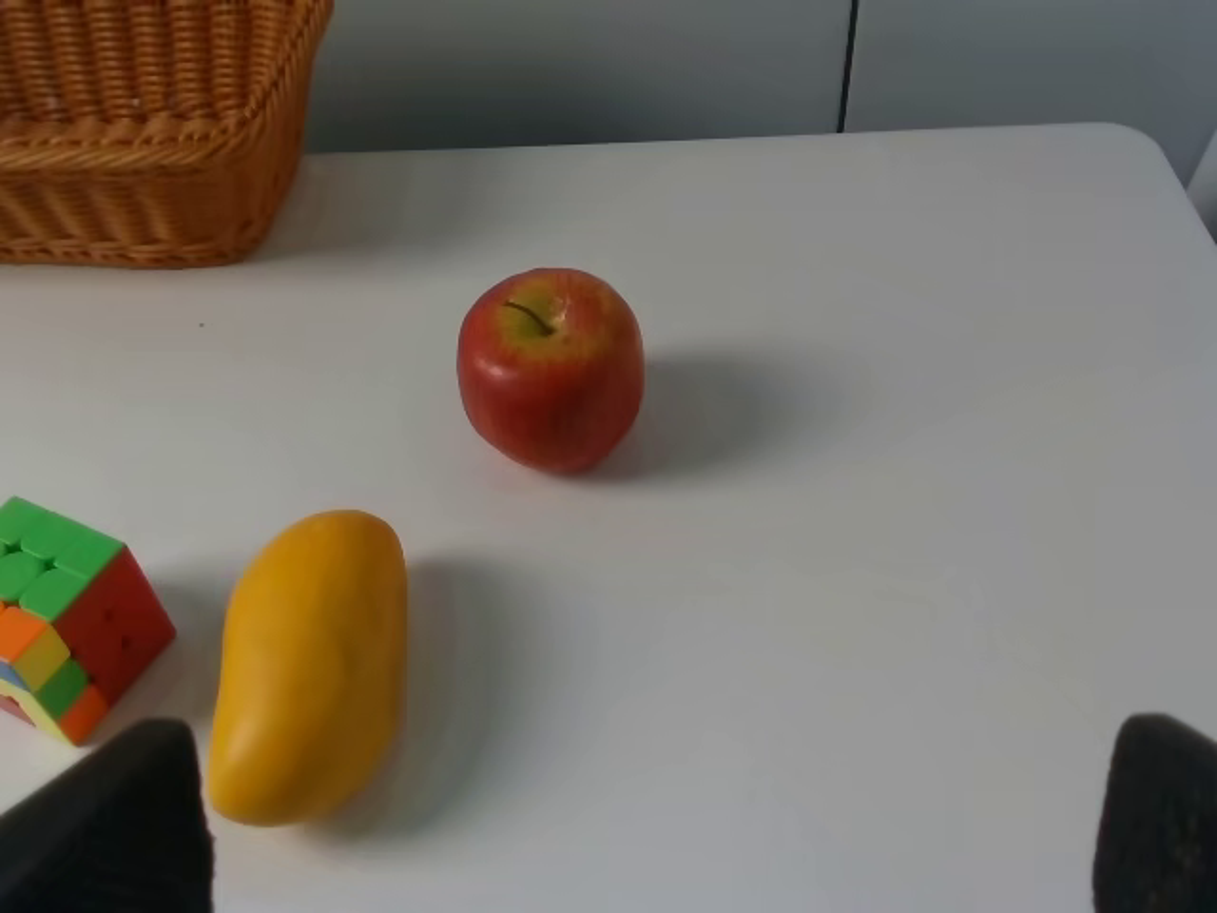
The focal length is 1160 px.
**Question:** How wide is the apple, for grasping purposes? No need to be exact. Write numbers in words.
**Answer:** Seven centimetres.

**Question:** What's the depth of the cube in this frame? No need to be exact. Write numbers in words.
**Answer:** Forty centimetres.

